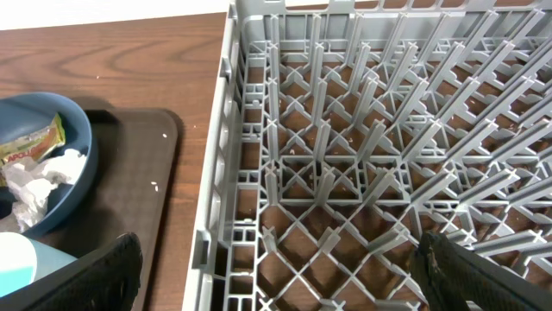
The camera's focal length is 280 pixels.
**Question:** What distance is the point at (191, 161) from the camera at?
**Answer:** In camera coordinates, the point at (191, 161) has a depth of 36.2 cm.

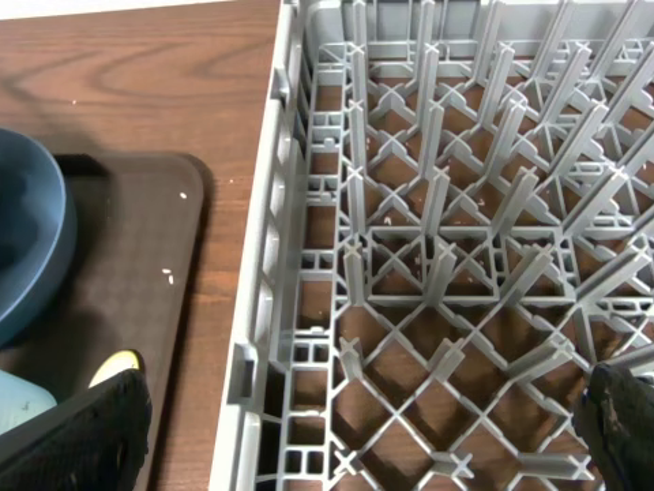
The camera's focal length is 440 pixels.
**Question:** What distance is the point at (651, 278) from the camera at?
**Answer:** In camera coordinates, the point at (651, 278) has a depth of 29.4 cm.

